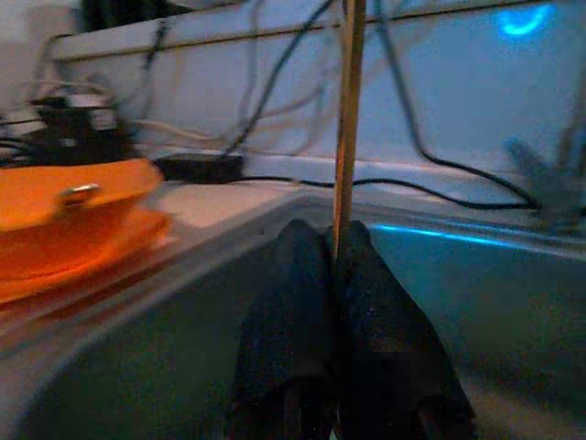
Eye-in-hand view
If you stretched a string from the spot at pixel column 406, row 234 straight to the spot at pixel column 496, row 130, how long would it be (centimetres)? 14.9 cm
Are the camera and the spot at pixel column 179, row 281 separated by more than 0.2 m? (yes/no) yes
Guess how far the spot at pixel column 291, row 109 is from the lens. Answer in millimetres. 501 mm
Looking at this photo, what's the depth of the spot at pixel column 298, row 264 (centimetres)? 7.4 cm
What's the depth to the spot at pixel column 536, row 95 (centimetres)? 34.6 cm
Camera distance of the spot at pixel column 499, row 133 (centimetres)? 37.6 cm
